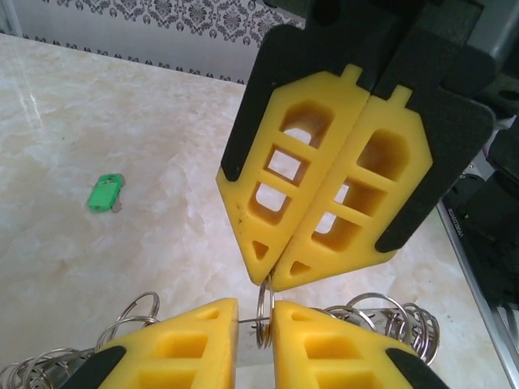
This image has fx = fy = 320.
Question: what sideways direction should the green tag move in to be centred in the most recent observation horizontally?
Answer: Right.

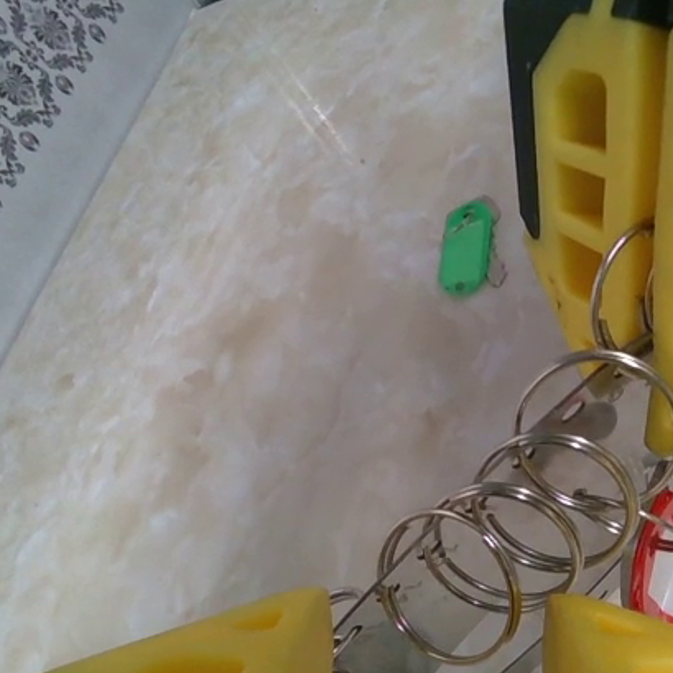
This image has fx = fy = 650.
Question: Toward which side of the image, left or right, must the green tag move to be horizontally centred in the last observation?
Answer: Left.

